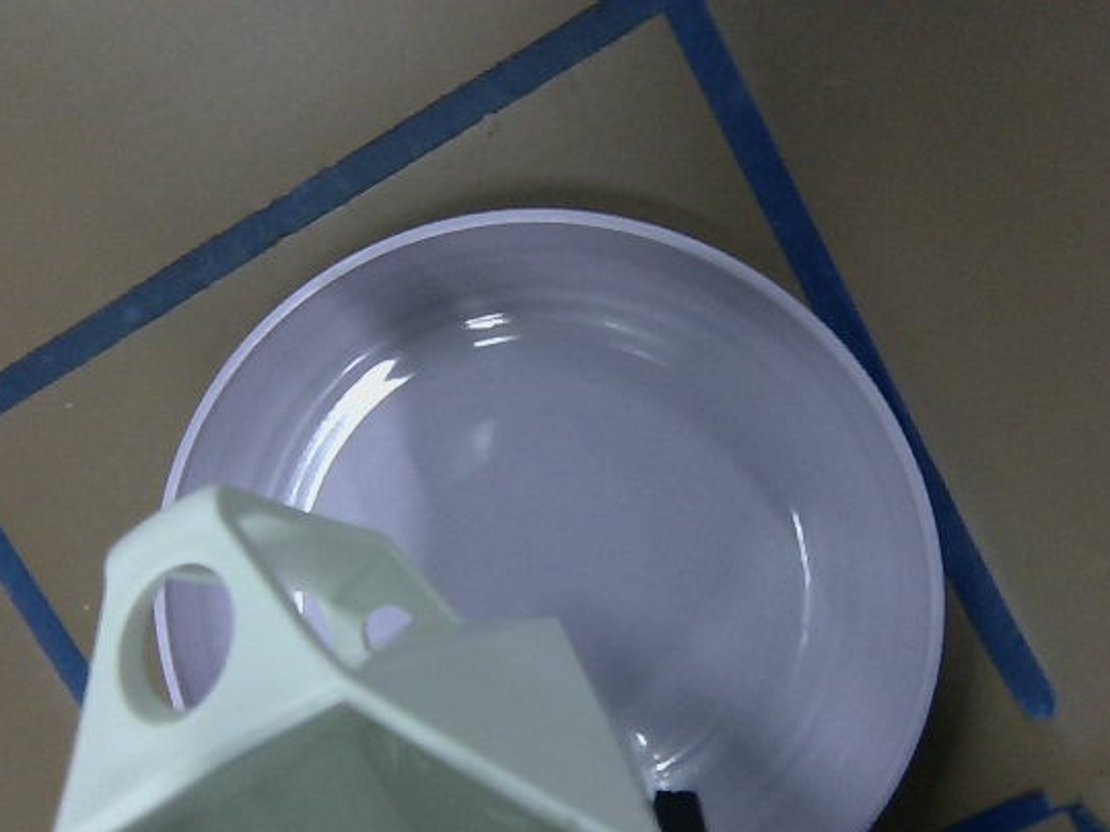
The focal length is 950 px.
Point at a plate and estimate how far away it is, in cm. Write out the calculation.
Pixel: (606, 433)
Edge pixels: (312, 282), (925, 707)
Size in pixels = √((925 - 312)² + (707 - 282)²) = 746 px
Physical size ≈ 18.3 cm
Distance = focal length × physical size / size in pixels = 950 × 18.3 / 746 = 23.3 cm
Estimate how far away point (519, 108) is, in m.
0.242
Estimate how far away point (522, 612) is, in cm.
26.2
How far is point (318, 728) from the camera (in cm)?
15.2
